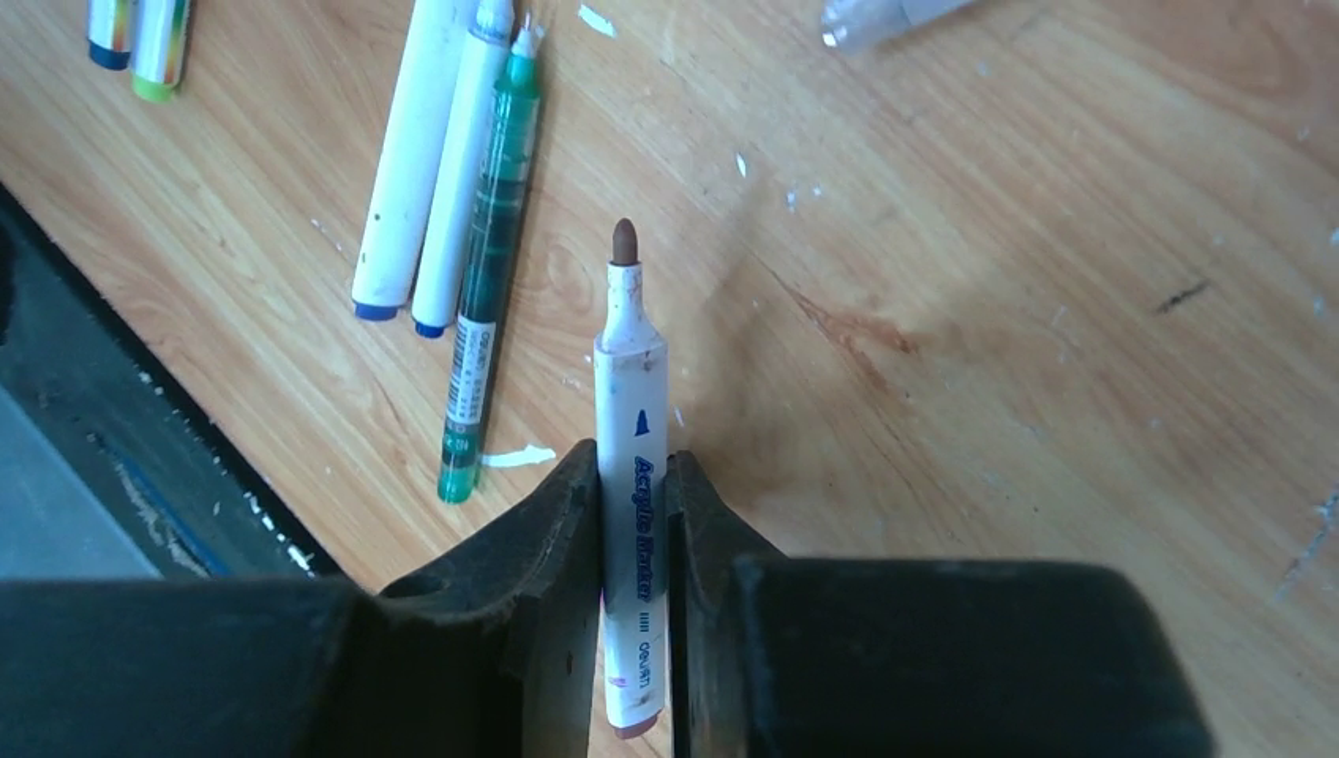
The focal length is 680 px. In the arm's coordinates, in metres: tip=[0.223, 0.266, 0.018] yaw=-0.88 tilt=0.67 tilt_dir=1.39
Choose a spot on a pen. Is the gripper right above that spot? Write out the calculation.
Pen: at (629, 343)
Where the gripper would land: (648, 446)
Gap right in the image ~ 0.012 m (measured parallel to the ground, though from here the point appears left of the landing spot)
Gap up in the image ~ 0.034 m
Image right, in the arm's axes = (cos(yaw), sin(yaw)) = (cos(-0.88), sin(-0.88)) = (0.637, -0.771)
Image up, in the arm's axes = (-sin(yaw), cos(yaw)) = (0.771, 0.637)
Move = gap right * image right + gap up * image up = 0.012 * (0.637, -0.771) + 0.034 * (0.771, 0.637) = (0.034, 0.012) m
Goal = tip + move = (0.223, 0.266) + (0.034, 0.012) = (0.257, 0.278) m
Length of the move = sqrt(0.034**2 + 0.012**2) = 0.036 m
Lined up (within 0.02 m)? 0.036 >= 0.02, so no
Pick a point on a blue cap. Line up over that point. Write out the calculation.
Blue cap: at (370, 311)
Where the gripper would land: (648, 446)
Gap right in the image ~ -0.074 m
Gap up in the image ~ 0.025 m
Image right, in the arm's axes = (cos(yaw), sin(yaw)) = (cos(-0.88), sin(-0.88)) = (0.637, -0.771)
Image up, in the arm's axes = (-sin(yaw), cos(yaw)) = (0.771, 0.637)
Move = gap right * image right + gap up * image up = -0.074 * (0.637, -0.771) + 0.025 * (0.771, 0.637) = (-0.028, 0.073) m
Goal = tip + move = (0.223, 0.266) + (-0.028, 0.073) = (0.195, 0.339) m
Length of the move = sqrt((-0.028)**2 + 0.073**2) = 0.078 m
Lined up before moving (within 0.02 m)? 0.078 >= 0.02, so no
